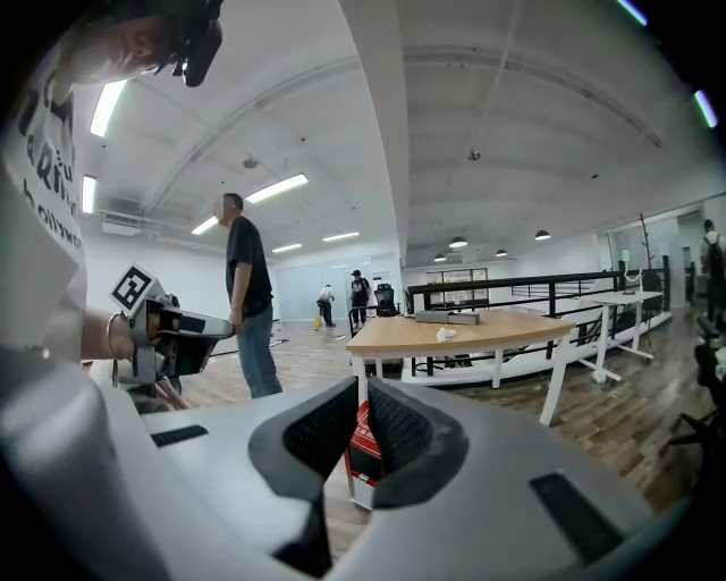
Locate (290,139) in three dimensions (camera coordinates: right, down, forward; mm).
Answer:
(-1174, -2536, 2135)

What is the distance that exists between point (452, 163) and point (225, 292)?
7365 millimetres

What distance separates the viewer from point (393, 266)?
5675mm

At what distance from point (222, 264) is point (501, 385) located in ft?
24.083

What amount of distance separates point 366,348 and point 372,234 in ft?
18.294

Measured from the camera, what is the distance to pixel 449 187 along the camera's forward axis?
3851 millimetres

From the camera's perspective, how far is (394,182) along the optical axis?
5.466 feet

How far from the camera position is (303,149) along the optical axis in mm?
2416

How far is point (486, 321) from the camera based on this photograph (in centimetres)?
93.5

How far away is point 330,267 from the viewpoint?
19.630 ft

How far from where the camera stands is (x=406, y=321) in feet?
4.093

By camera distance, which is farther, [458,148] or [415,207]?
[415,207]

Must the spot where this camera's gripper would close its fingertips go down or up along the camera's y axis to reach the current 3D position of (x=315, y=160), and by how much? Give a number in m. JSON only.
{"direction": "up", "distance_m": 2.598}

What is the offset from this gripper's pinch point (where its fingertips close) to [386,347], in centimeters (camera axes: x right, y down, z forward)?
(11.3, 19.0, 63.1)

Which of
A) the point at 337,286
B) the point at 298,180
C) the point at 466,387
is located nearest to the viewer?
the point at 466,387

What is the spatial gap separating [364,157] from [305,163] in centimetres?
116.1

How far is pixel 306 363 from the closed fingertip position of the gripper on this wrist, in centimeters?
270.1

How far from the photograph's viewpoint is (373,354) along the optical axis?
76.5cm

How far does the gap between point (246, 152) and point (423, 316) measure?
3.691 meters

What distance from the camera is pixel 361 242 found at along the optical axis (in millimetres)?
5881

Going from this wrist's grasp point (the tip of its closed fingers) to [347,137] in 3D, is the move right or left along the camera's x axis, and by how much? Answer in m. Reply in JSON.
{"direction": "left", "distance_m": 0.242}

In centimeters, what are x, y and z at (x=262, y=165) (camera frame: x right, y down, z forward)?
(-183.6, -235.7, 246.0)

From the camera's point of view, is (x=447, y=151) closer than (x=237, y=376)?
No

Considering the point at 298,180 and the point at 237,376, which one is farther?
the point at 298,180

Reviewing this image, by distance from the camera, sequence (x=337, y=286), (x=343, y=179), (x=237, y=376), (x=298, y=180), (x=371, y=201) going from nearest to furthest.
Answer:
(x=237, y=376), (x=298, y=180), (x=343, y=179), (x=371, y=201), (x=337, y=286)

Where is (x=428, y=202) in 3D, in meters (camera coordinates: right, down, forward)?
(1.983, -2.729, 4.633)

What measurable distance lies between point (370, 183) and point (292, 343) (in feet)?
13.589
